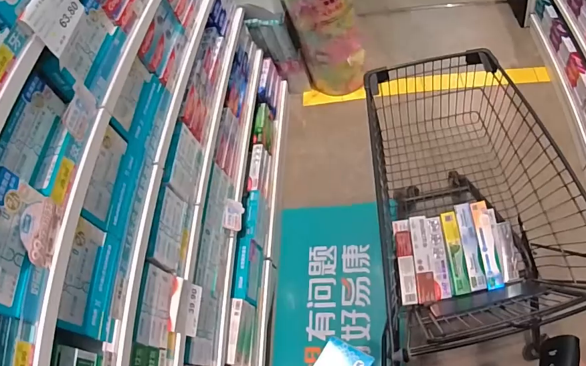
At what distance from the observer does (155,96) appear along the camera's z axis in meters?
1.01

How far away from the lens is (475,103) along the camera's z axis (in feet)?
3.74

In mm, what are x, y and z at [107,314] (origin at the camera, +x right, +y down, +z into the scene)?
(-384, 274, 761)

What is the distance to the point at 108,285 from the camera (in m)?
0.78

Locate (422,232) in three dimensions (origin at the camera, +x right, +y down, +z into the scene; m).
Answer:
(0.338, 0.132, 1.037)

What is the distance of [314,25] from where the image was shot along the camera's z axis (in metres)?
1.66

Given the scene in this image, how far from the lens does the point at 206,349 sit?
1152mm

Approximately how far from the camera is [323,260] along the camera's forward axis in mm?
1663

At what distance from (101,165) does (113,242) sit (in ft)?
0.54

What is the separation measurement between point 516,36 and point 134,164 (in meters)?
2.10

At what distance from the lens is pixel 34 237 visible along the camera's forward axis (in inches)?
22.96

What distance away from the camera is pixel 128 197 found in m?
0.87

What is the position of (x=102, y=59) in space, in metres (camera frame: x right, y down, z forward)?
(-0.422, -0.268, 0.810)

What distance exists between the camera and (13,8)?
54.9 cm

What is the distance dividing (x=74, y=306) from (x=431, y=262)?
2.828 feet
